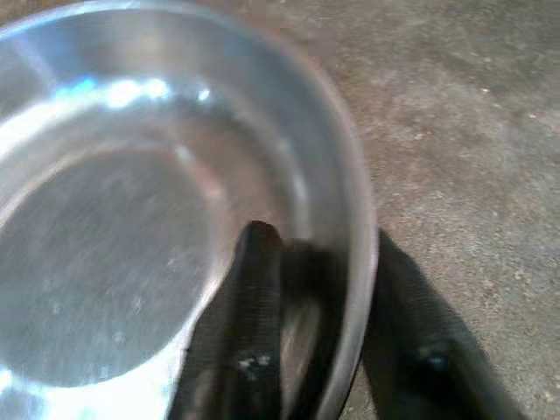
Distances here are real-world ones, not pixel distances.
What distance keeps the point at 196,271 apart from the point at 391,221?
0.205ft

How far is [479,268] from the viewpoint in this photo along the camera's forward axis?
10.2 centimetres

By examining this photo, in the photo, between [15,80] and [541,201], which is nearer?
[541,201]

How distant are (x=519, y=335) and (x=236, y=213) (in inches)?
3.43

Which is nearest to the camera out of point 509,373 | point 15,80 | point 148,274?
point 509,373

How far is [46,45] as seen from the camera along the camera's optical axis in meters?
0.132

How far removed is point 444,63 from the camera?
13.6 cm

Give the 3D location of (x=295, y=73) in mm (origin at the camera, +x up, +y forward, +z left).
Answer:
(39, 105, -5)

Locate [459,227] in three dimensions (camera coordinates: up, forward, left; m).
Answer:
(-0.007, 0.108, -0.055)

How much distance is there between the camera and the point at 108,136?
13.9 centimetres

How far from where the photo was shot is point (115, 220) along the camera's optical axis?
0.123 m

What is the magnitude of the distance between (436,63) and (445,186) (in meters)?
0.054

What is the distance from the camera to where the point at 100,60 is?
0.137 meters

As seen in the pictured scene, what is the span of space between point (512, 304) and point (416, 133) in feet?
0.200

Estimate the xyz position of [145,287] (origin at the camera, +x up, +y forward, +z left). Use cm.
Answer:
(-2.6, 11.0, 4.1)

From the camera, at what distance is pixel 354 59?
0.141 metres

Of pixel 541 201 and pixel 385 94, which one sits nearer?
pixel 541 201

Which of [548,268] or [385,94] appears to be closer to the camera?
[548,268]

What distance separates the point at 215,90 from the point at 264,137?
27 millimetres

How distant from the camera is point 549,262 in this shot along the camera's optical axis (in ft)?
0.330

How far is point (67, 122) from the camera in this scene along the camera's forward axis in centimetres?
14.1

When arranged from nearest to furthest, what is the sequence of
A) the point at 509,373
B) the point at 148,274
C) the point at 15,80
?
the point at 509,373
the point at 148,274
the point at 15,80

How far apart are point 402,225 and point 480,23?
96 millimetres
